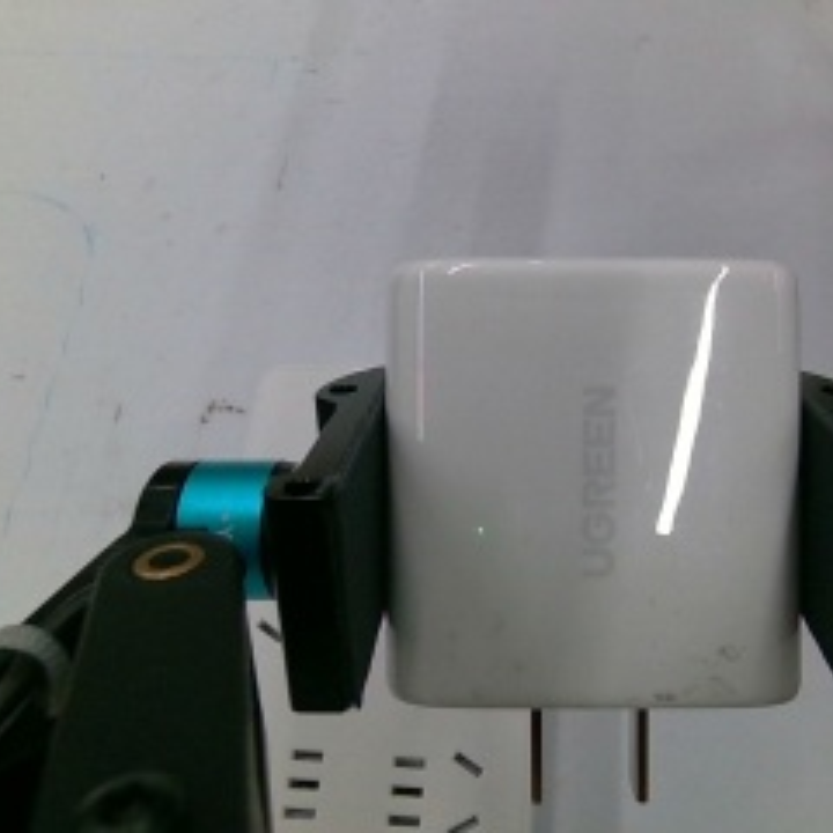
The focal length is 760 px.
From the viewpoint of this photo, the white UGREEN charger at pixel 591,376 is 8 cm away.
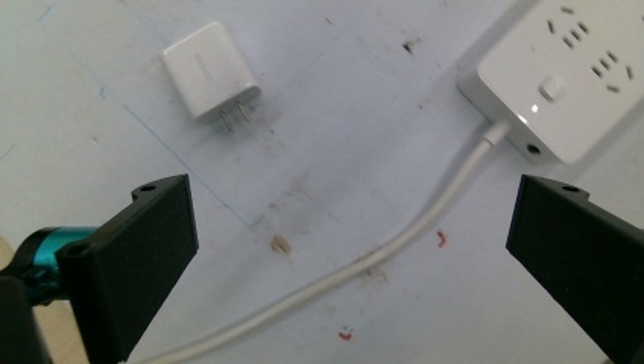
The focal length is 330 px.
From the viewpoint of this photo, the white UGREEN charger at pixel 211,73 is 22 cm away.
